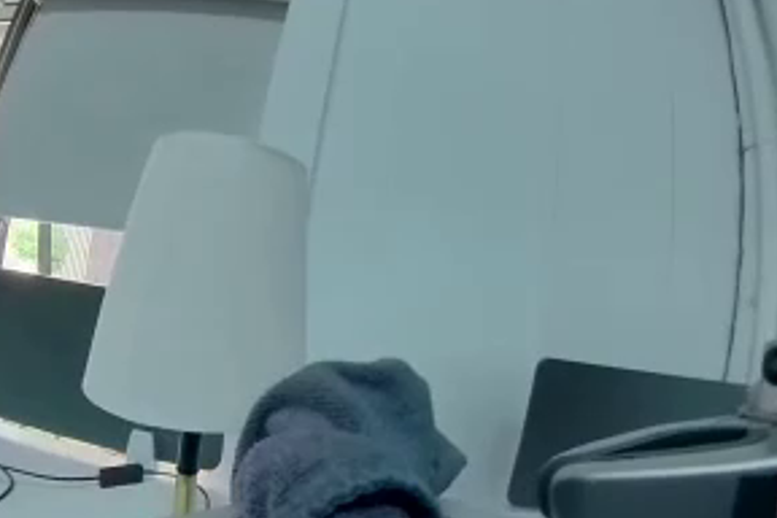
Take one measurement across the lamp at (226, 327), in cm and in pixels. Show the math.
Real size ≈ 12.9 cm
Edge pixels: (107, 292), (304, 351)
Size in pixels = √((304 - 107)² + (351 - 292)²) = 206 px
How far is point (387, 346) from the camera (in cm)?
67.4
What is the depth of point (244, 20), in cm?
79.9
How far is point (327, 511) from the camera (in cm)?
7.9
